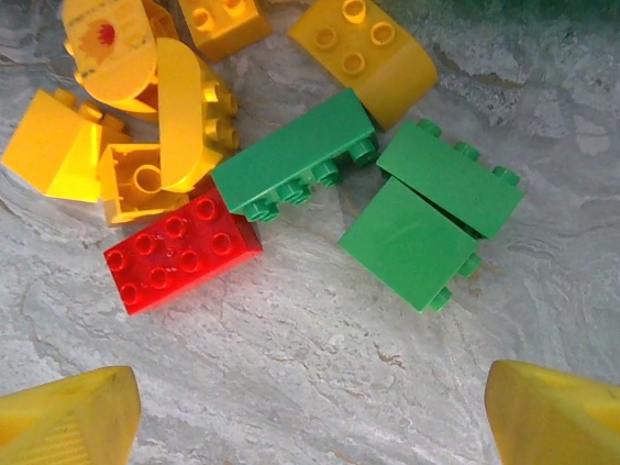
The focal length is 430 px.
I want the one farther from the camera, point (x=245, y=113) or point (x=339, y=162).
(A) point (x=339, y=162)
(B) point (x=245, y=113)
B
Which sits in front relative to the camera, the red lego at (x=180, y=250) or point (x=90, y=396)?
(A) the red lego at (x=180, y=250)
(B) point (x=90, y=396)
B
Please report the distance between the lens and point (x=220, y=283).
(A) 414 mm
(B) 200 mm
B
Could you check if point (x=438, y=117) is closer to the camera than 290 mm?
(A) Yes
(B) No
A
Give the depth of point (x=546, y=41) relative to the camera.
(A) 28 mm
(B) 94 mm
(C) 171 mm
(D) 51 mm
C
